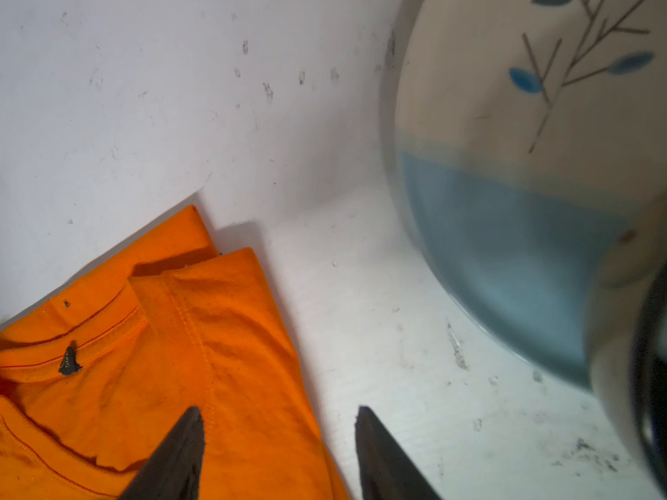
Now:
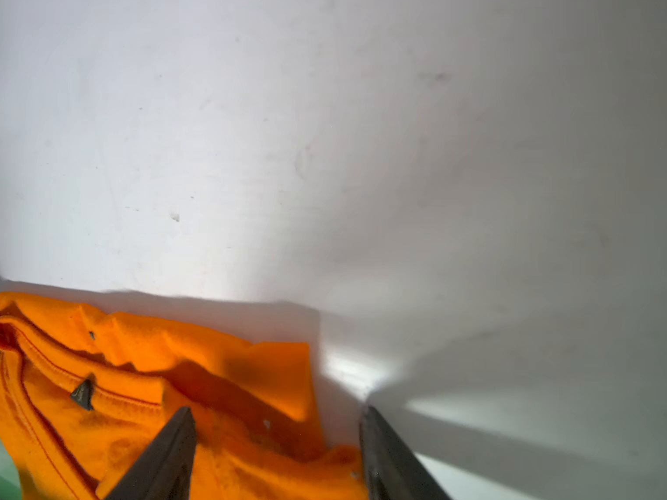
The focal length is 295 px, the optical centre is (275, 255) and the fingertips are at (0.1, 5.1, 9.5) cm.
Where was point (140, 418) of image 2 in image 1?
[116, 340]
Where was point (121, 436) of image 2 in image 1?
[106, 371]
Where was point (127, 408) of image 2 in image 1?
[104, 340]
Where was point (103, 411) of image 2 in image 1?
[88, 360]
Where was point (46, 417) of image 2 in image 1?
[41, 423]
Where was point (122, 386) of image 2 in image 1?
[97, 328]
